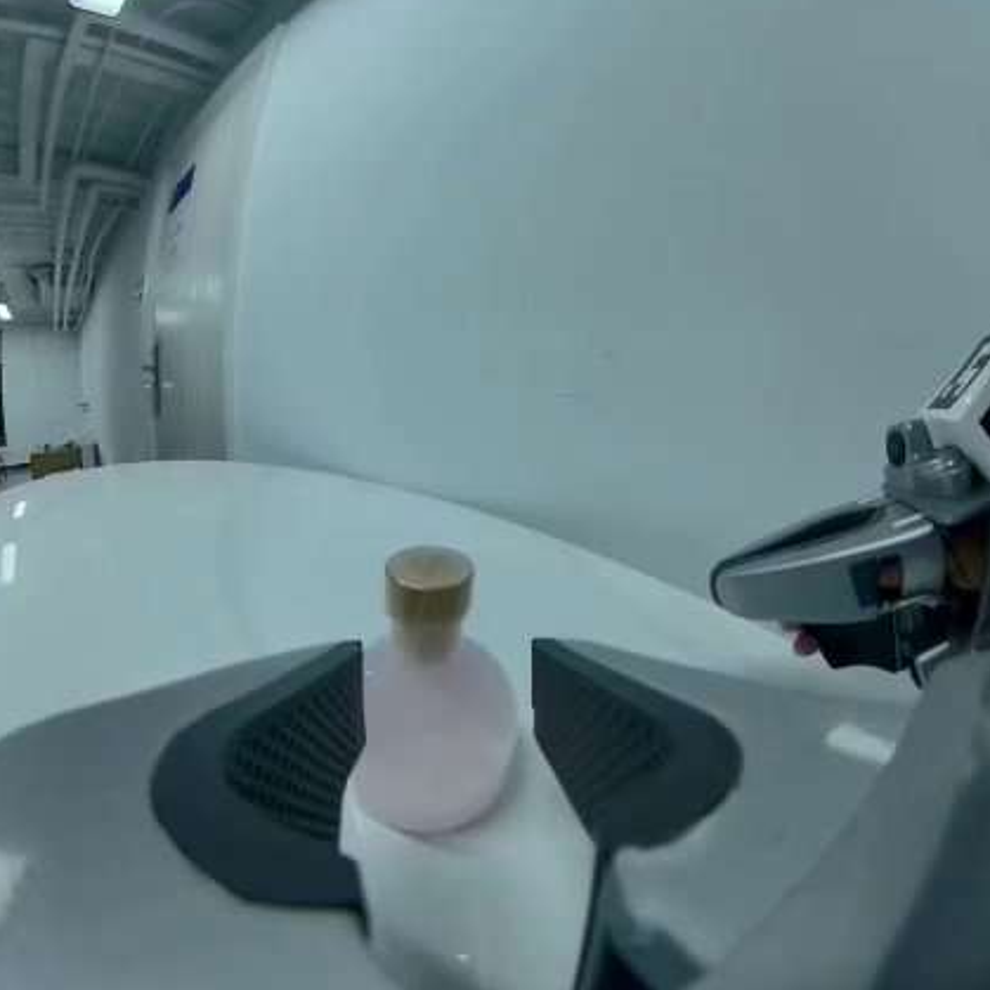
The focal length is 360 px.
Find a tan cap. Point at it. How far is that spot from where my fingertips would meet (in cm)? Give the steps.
Where the fingertips would meet: pixel (471, 632), depth ≈ 11.0 cm
Tan cap: pixel (428, 582), depth ≈ 10.0 cm
Ahead = object depth - fingertip depth = 10.0 - 11.0 = -1.0 cm
Right of the fingertips ≈ -1.3 cm
Down from the fingertips ≈ -2.0 cm
Straight-line distance = √(ahead² + right² + down²) = √((-1.0)² + (-1.3)² + (-2.0)²) = 2.6 cm
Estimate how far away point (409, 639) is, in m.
0.098
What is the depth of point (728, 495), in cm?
31.9
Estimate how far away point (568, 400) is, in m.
0.402
